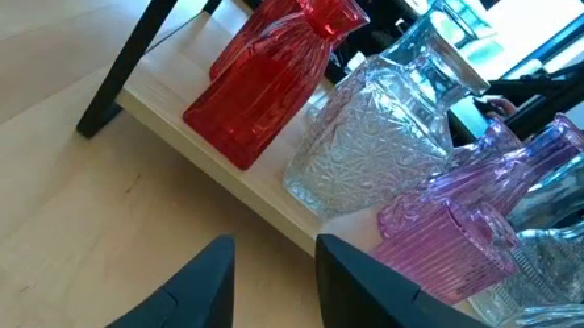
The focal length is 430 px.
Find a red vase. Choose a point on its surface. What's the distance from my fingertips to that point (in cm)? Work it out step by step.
Where the fingertips would meet: pixel (273, 251), depth: about 11.0 cm
Red vase: pixel (261, 91), depth: about 24.3 cm
Ahead = object depth - fingertip depth = 24.3 - 11.0 = 13.3 cm
Right of the fingertips: about 0.5 cm
Down from the fingertips: about -6.8 cm
Distance = sqrt(ahead^2 + right^2 + down^2) = sqrt(13.3^2 + 0.5^2 + (-6.8)^2) = 14.9 cm
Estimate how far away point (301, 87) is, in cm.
24.6
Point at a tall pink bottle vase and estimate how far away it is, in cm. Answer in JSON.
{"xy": [447, 253], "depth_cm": 26.4}
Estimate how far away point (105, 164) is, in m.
0.261
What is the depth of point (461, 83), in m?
0.235
